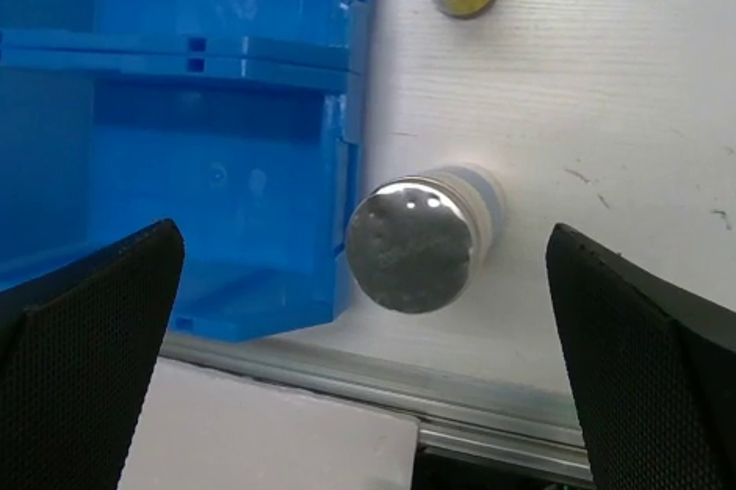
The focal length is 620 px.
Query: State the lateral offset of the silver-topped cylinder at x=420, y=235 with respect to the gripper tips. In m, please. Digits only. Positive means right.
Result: 0.019
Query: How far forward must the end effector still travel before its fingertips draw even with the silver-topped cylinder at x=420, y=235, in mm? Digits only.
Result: 58
